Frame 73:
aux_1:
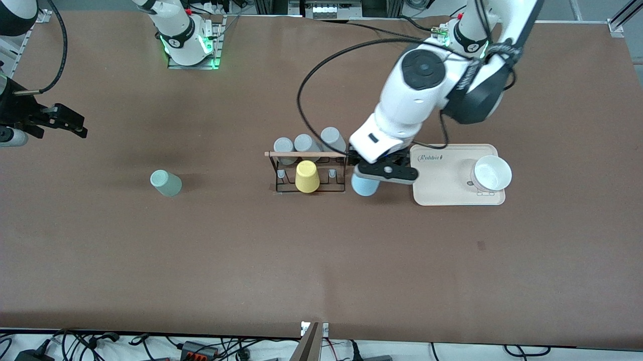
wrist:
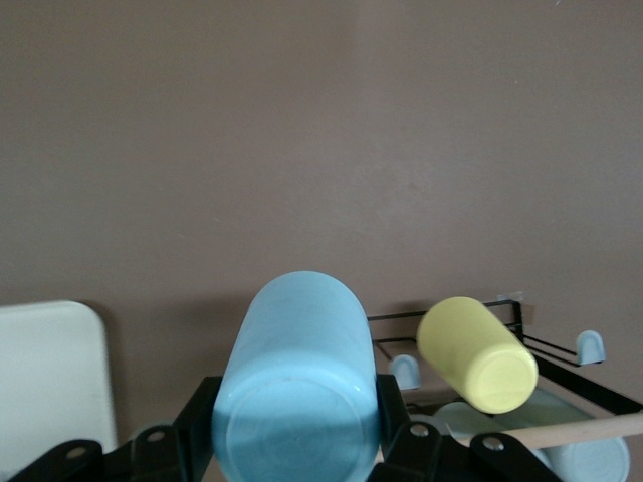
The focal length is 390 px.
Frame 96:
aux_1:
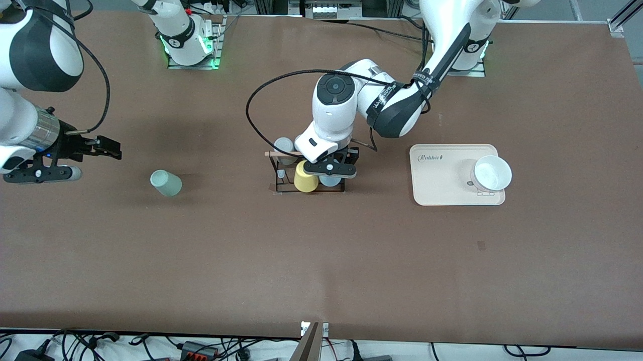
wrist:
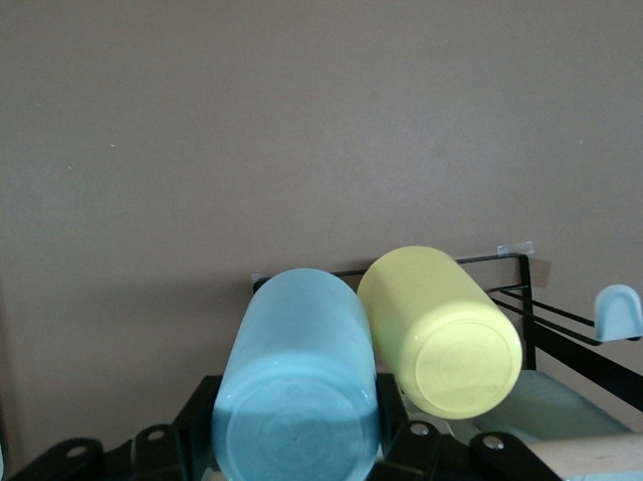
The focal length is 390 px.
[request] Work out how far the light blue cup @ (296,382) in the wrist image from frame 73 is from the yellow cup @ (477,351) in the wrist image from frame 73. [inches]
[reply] 8.2 inches.
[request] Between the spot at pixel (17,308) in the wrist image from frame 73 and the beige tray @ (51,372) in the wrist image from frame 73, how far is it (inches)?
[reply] 2.9 inches.
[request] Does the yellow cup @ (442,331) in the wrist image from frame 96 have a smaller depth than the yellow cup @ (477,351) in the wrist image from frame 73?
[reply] Yes.
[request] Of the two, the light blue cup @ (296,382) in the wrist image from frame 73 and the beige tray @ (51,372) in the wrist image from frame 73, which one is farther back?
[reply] The beige tray.
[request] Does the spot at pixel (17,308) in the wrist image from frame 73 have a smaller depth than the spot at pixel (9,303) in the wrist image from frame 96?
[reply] No.
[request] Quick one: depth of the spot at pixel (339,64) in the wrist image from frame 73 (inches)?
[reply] 17.1 inches.
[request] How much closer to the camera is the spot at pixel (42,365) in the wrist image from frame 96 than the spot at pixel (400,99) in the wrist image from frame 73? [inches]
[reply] 4.3 inches.
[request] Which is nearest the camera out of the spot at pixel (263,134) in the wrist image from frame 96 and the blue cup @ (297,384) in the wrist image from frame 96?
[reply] The blue cup @ (297,384) in the wrist image from frame 96.
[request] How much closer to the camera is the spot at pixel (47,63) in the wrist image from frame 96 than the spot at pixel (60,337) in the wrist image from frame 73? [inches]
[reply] 3.3 inches.
